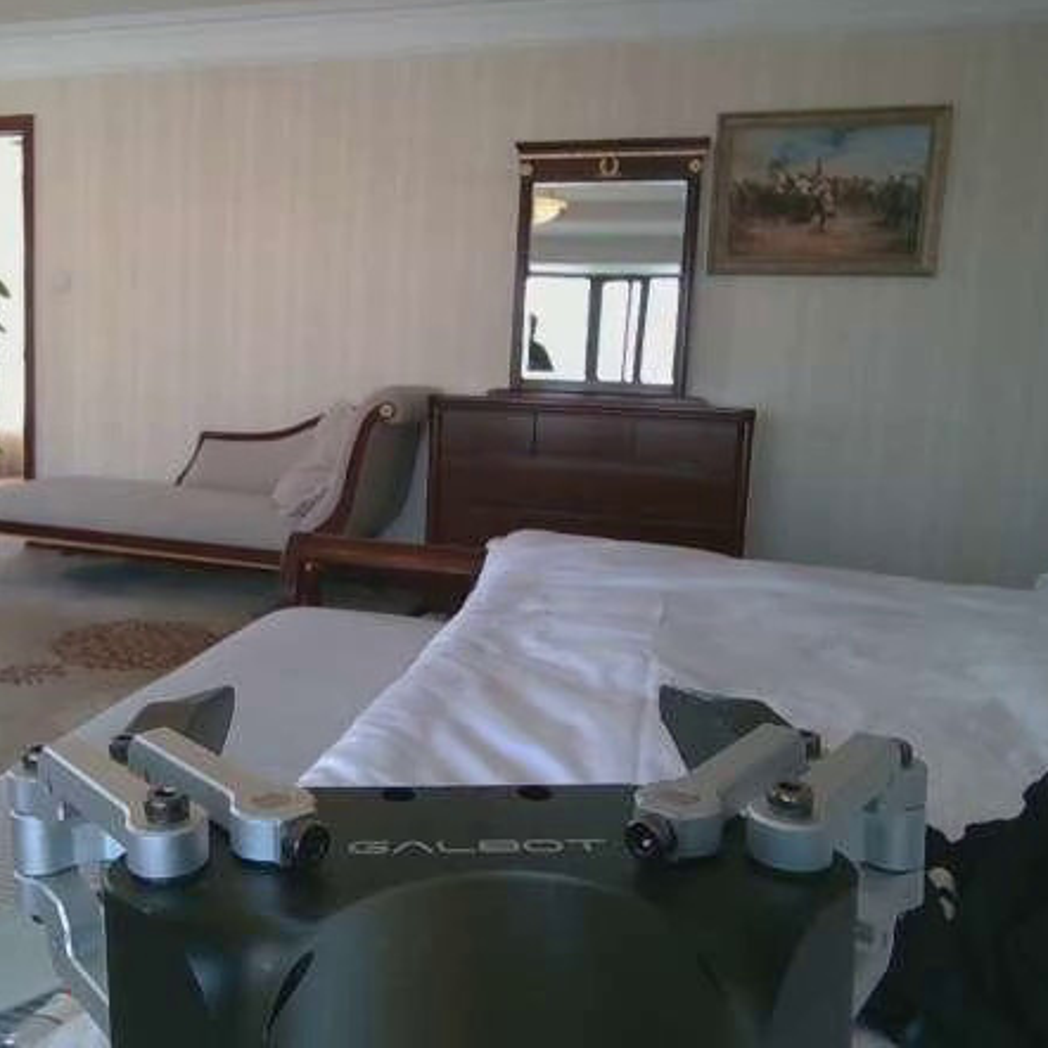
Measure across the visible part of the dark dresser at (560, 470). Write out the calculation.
Physical size ~ 112.9 cm
Opposite edges: (431, 466), (748, 477)
Size in the image = sqrt((748 - 431)**2 + (477 - 466)**2) = 317 px
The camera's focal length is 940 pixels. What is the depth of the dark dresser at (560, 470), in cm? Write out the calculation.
Distance from the camera = focal length * physical size / size in the image = 940 * 112.9 / 317 = 334.8 cm
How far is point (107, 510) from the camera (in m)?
3.71
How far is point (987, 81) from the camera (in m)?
3.30
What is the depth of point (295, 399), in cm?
418.1
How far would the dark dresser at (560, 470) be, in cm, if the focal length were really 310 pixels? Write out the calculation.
Distance from the camera = focal length * physical size / size in the image = 310 * 112.9 / 317 = 110.4 cm
